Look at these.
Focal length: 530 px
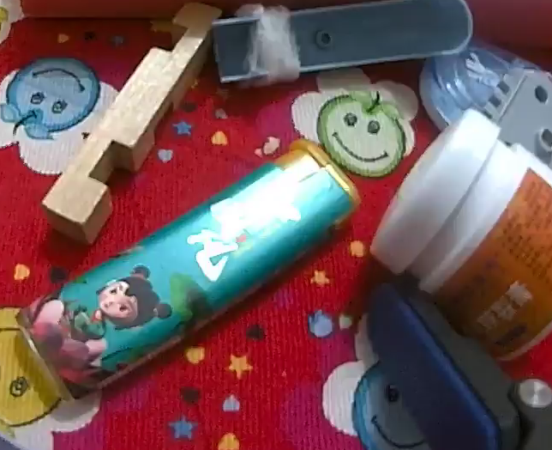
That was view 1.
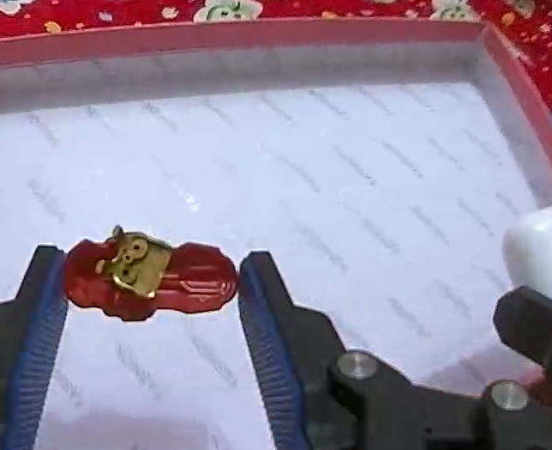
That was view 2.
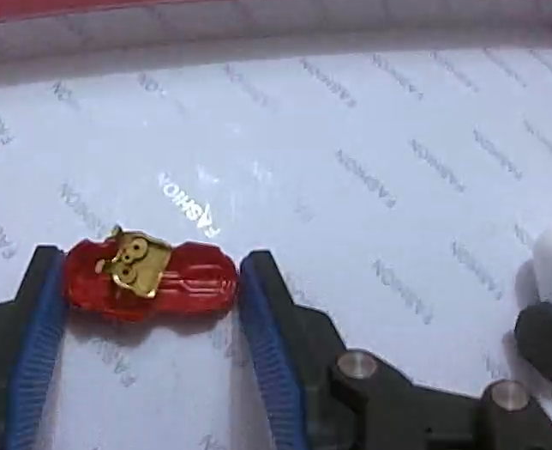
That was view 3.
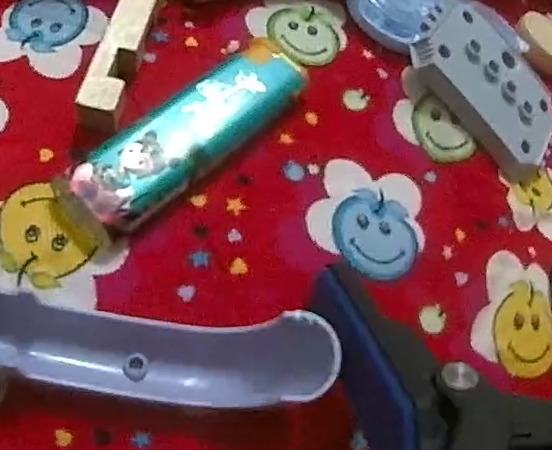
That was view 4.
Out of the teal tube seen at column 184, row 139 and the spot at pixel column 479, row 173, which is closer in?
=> the teal tube seen at column 184, row 139
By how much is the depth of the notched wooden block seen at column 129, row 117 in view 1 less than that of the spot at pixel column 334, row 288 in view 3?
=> 0.8 inches
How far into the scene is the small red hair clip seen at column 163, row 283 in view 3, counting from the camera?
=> 4.7 inches
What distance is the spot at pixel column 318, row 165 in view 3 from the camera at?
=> 6.0 inches
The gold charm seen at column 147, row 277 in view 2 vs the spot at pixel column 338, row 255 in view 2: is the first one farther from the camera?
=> no
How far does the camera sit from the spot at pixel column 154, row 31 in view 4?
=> 6.1 inches
